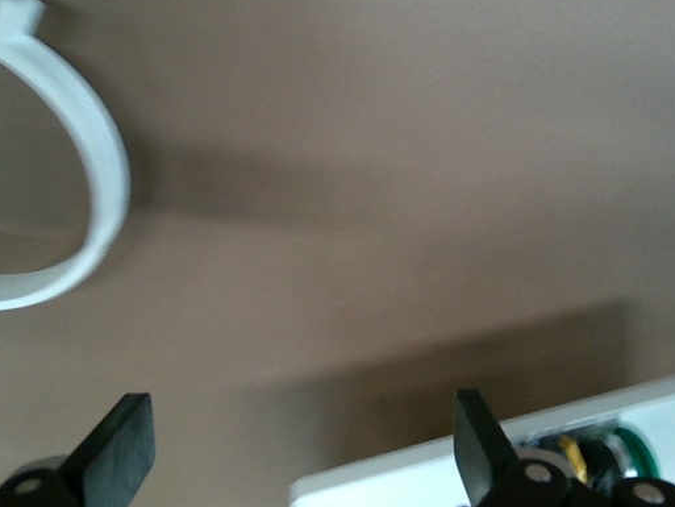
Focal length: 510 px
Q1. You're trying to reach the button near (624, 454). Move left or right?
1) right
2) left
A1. 1

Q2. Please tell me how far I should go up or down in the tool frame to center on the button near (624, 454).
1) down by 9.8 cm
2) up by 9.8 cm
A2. 1

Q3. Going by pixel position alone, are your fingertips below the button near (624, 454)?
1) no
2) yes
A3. 1

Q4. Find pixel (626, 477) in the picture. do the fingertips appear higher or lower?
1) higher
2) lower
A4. 1

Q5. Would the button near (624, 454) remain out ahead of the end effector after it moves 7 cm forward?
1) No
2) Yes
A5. 2

